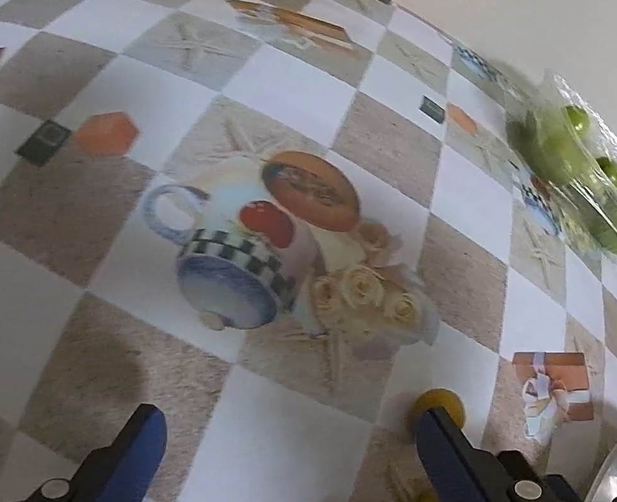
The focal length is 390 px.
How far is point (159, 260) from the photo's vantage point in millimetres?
151

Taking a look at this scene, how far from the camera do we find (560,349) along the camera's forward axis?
0.22 m

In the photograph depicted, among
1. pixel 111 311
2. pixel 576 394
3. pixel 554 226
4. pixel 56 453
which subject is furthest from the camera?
pixel 554 226

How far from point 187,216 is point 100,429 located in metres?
0.09

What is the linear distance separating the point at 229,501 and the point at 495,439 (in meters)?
0.14

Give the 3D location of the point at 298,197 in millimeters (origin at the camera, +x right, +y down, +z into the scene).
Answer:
(-5, -26, 188)

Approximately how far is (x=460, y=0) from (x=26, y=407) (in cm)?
46.3

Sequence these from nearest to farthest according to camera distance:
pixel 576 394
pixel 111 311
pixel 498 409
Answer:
1. pixel 111 311
2. pixel 498 409
3. pixel 576 394

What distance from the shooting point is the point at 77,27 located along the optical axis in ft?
0.62

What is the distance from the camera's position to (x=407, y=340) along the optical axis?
7.01 inches

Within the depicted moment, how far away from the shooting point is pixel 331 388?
15.6 cm

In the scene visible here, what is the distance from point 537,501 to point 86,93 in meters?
0.24

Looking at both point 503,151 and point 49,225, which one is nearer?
point 49,225

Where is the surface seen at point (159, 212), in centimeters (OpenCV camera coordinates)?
(-6.3, -1.8, 15.9)

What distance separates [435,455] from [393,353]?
77 mm

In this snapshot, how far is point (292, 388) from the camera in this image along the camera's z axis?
15.0 cm

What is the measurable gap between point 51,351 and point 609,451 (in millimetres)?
367

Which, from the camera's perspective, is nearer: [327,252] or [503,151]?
[327,252]

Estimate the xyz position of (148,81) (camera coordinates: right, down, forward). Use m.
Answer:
(-0.084, -0.094, 0.186)

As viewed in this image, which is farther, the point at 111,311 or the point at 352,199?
the point at 352,199

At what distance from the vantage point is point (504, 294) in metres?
0.22

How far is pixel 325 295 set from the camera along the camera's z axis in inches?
6.76

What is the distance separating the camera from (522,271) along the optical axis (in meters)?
0.23
